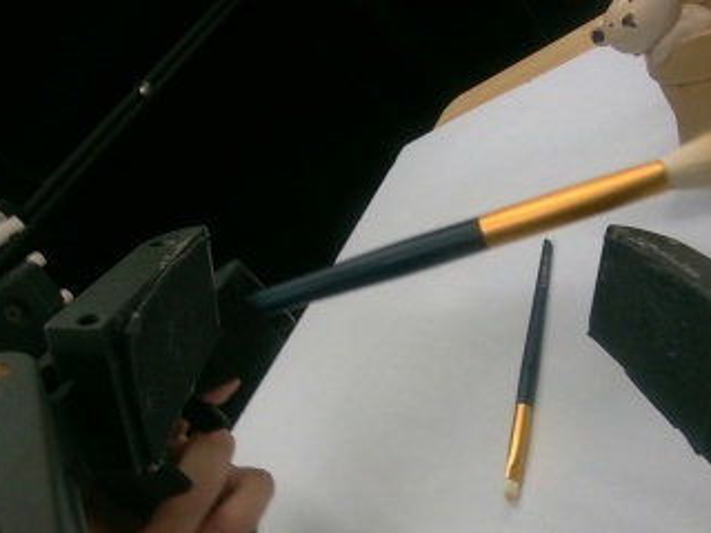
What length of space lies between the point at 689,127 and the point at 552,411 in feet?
0.455

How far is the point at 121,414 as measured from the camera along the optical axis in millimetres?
66

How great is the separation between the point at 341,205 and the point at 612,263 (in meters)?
1.265

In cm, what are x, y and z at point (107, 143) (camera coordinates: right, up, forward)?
(-53.7, 26.8, 106.0)

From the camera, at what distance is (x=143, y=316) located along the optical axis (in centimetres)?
7.0

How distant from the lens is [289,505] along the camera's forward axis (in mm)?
332

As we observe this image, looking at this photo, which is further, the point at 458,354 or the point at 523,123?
the point at 523,123

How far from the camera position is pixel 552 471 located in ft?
0.655

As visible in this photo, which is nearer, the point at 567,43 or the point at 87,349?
the point at 87,349

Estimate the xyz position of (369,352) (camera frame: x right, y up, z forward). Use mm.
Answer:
(11, -67, 376)

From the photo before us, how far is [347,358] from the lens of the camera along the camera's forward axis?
0.397m

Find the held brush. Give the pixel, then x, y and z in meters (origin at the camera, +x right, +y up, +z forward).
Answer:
[567, 200], at (0.041, 0.013, 0.092)

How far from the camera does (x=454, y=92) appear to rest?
148.8 centimetres

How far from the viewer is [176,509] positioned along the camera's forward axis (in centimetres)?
16.8

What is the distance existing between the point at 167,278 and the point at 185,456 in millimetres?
126

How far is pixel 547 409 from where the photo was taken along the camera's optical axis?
0.718ft

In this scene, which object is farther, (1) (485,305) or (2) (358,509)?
(1) (485,305)

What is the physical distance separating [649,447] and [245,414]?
39.4 cm
